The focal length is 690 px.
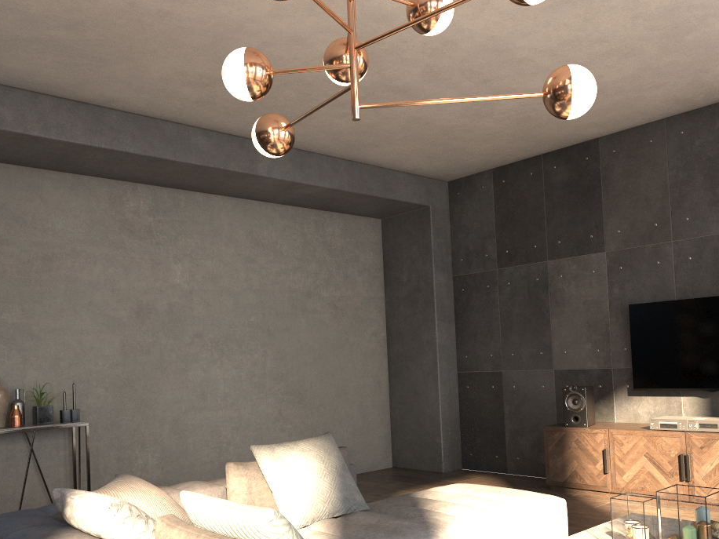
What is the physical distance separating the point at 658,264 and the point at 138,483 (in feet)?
14.8

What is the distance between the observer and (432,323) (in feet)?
23.5

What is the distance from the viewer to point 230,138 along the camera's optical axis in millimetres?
5735

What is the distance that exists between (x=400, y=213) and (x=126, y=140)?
3.23 meters

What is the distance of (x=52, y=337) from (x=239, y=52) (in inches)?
139

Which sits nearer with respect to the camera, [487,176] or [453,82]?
[453,82]

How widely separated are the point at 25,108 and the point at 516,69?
3237 mm

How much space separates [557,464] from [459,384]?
1692mm

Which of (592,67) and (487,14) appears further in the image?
(592,67)

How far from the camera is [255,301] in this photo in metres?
6.56

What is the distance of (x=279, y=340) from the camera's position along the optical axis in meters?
6.68

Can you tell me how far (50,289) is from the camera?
5339 millimetres

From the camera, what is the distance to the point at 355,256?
7491 mm

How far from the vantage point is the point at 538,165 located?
6676 millimetres

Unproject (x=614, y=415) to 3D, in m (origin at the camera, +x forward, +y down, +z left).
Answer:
(5.90, 1.26, -2.21)

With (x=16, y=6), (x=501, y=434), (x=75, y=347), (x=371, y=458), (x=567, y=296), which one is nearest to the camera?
(x=16, y=6)

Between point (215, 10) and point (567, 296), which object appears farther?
point (567, 296)

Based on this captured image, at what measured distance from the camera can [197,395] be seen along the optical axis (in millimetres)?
6022

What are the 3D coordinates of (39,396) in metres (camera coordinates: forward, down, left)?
(4.99, 0.92, 2.32)

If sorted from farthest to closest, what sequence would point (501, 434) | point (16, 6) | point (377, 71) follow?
point (501, 434), point (377, 71), point (16, 6)

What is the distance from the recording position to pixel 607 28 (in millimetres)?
4204

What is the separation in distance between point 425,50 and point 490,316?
3281 mm

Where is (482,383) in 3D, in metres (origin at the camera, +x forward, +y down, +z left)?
(6.98, 1.16, -1.25)
